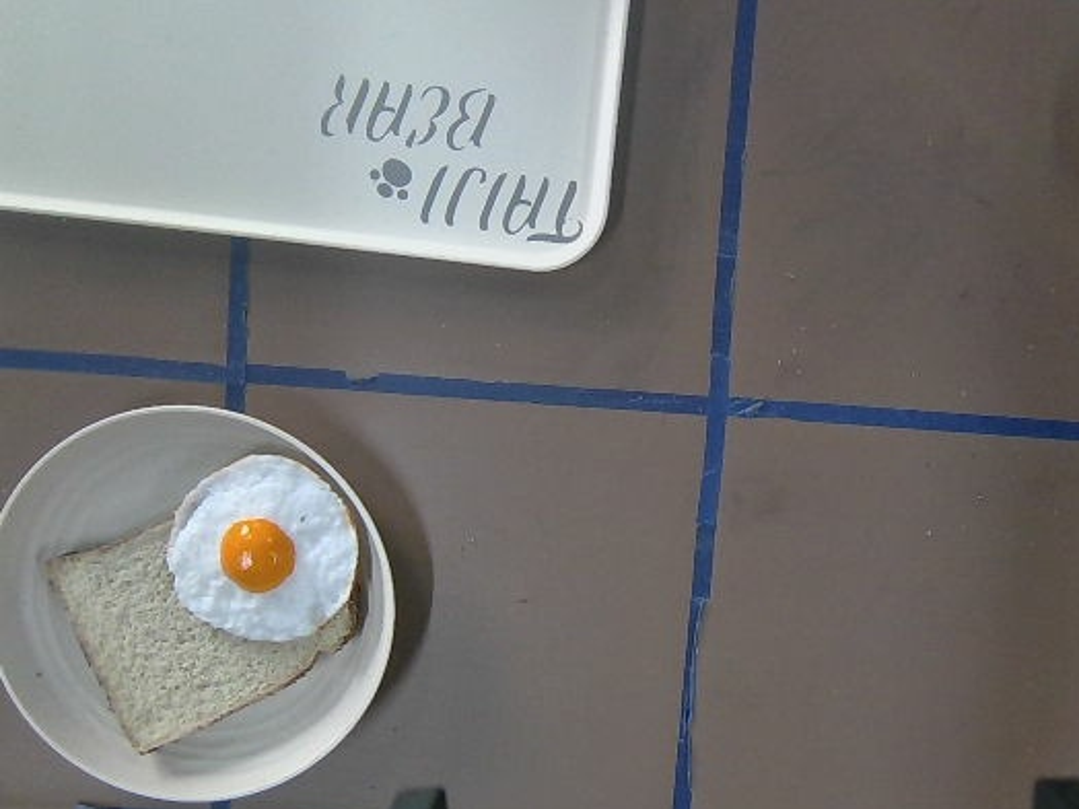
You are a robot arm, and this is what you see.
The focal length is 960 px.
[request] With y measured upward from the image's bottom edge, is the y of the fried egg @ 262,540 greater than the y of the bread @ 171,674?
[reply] yes
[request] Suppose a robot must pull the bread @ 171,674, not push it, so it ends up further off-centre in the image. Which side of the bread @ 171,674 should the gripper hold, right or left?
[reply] left
